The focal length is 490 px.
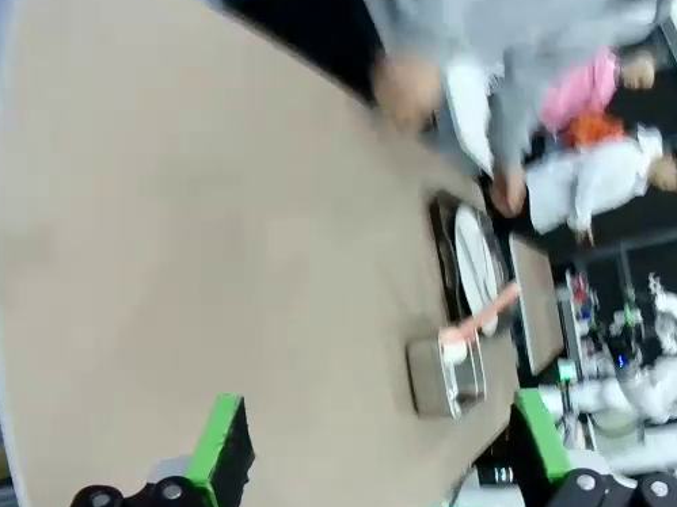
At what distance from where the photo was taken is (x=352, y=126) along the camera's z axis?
67.4 centimetres

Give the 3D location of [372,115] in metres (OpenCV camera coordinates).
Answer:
(0.051, -0.214, 0.745)

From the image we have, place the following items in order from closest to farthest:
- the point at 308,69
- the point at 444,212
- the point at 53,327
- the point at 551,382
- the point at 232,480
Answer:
the point at 232,480 < the point at 53,327 < the point at 308,69 < the point at 444,212 < the point at 551,382

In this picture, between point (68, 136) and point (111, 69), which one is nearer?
point (68, 136)

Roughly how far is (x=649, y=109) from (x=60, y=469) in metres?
4.854

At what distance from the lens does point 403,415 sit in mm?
619

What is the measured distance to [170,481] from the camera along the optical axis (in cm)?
10.1

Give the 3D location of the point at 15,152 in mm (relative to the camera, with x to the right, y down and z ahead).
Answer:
(-205, -65, 261)

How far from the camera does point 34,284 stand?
259 millimetres

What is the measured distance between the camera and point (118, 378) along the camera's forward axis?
296mm

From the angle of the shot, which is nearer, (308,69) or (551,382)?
(308,69)

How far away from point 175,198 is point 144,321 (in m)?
0.103

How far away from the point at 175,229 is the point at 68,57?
0.518 ft

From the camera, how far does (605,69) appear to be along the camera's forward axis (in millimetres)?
2279

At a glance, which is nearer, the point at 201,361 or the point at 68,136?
the point at 68,136

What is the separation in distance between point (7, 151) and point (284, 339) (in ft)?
0.950

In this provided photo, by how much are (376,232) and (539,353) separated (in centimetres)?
179.4

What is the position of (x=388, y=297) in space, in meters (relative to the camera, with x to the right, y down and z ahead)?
(0.067, 0.059, 0.657)

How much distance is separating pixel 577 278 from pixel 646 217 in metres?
0.880

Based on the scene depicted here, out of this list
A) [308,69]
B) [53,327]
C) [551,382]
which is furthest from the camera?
[551,382]

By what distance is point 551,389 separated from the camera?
2.045 m

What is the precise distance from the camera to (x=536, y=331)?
2.178 metres

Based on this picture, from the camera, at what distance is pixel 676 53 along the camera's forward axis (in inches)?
138.57
